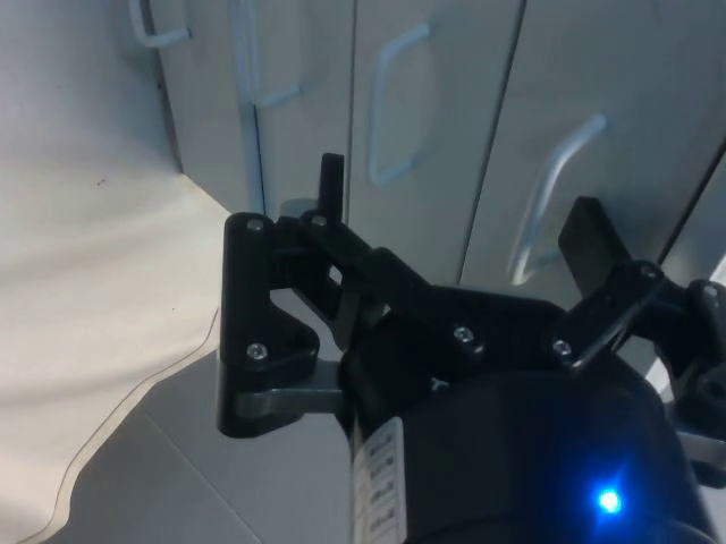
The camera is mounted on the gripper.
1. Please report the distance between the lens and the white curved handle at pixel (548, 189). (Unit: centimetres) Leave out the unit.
22.5
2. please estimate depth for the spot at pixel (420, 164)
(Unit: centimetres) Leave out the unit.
30.6
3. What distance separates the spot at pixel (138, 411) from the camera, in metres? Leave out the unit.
1.353
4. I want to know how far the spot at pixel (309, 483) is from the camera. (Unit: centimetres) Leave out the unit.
119.8
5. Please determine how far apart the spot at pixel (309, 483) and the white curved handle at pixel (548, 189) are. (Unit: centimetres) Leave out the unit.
105.5
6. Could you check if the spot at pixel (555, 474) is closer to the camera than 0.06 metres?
No.
